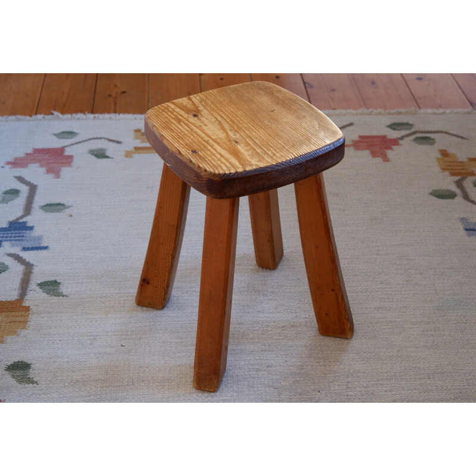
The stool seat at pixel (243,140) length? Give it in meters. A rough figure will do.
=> Roughly 0.3 metres
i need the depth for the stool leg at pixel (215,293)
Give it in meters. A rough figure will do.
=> Roughly 1.6 metres
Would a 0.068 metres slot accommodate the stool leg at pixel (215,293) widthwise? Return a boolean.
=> True
